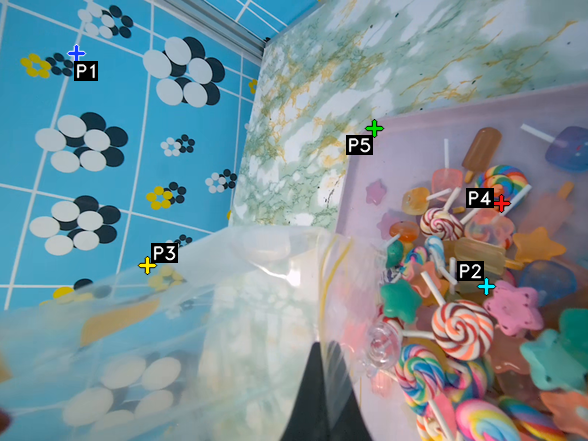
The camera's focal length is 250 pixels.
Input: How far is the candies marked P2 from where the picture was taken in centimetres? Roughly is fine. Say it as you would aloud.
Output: Thirteen centimetres.
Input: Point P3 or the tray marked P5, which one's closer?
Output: The tray marked P5.
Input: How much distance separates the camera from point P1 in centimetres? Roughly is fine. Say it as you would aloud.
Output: Forty-five centimetres.
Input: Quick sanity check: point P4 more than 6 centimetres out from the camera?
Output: Yes.
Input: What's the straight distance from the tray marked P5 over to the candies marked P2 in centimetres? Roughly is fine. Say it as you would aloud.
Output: Sixteen centimetres.
